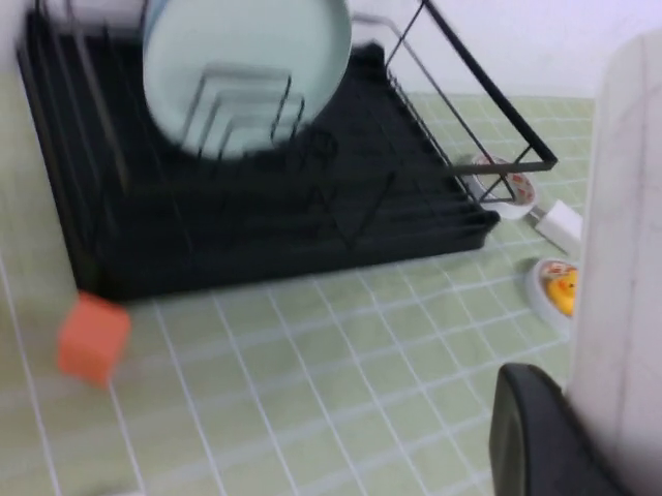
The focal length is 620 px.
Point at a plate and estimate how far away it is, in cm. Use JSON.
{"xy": [248, 62], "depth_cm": 58.1}
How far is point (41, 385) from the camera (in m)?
0.445
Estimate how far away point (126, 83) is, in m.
0.666
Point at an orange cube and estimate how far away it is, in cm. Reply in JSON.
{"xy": [92, 335], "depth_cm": 43.8}
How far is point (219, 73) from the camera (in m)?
0.575
